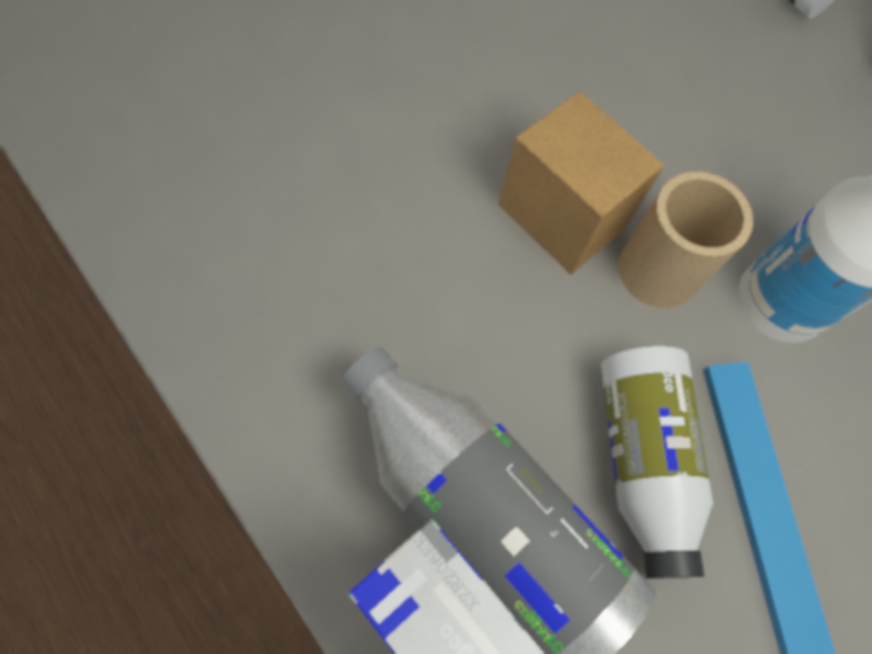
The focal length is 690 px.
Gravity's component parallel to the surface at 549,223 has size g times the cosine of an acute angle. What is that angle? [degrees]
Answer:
0 degrees.
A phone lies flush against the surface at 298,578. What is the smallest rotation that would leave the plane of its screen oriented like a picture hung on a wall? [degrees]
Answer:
90 degrees.
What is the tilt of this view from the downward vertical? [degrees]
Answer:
22 degrees.
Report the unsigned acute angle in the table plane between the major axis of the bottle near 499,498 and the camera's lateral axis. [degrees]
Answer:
48 degrees.
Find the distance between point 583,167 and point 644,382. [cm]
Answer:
12.7 centimetres.
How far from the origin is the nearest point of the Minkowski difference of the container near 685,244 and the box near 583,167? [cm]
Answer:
0.8 centimetres.
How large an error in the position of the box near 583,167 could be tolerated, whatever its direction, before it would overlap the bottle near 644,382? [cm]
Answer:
6.9 centimetres.
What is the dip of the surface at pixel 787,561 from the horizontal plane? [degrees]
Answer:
0 degrees.
